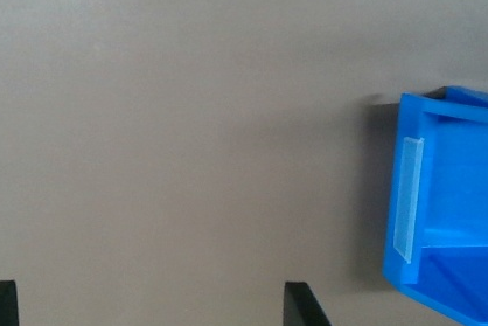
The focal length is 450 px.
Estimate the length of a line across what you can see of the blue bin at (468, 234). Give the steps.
Actual size: about 26.3 cm
Edges: (466, 89), (466, 325)
Size in the image = 325 - 89 = 236 px
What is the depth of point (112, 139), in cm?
59.1
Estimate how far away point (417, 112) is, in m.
0.502
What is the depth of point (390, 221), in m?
0.568
